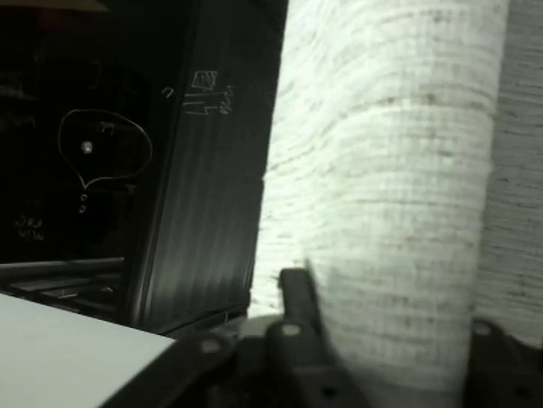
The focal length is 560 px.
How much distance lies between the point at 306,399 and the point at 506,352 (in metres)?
0.051

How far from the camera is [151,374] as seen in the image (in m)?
0.107

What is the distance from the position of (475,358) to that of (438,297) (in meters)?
0.014

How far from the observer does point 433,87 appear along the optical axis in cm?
13.0

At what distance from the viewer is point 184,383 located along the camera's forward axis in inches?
4.11

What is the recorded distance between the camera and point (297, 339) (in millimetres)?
122

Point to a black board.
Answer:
(97,132)

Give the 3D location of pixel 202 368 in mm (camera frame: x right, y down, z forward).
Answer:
(-14, 33, 110)

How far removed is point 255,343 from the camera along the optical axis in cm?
12.8

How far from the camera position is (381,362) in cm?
12.0

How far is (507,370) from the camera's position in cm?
10.5

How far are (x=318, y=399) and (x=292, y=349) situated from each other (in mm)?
23

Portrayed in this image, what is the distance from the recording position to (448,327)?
121mm

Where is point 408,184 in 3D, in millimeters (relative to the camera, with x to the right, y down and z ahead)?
(30, -4, 127)

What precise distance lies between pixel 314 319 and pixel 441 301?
0.031 m
